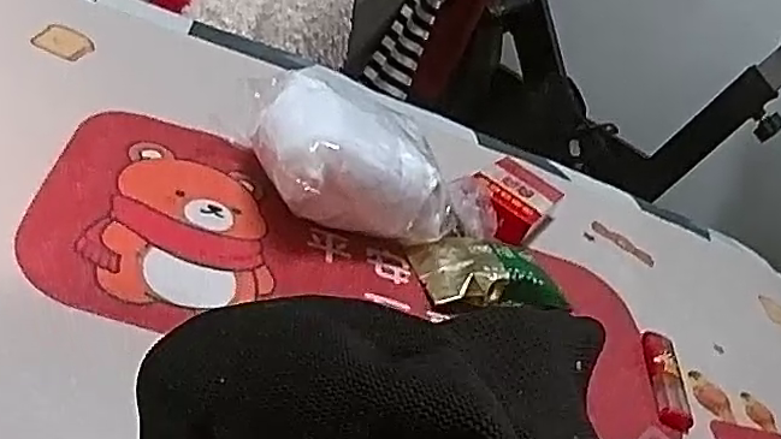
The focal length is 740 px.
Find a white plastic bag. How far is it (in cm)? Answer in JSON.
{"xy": [337, 150], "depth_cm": 37.3}
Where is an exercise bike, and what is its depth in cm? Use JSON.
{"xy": [525, 101], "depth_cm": 119.1}
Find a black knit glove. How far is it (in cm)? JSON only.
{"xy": [291, 411], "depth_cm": 11.4}
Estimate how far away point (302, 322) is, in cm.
12.3
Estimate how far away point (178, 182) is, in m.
0.38
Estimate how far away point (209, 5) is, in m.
0.70
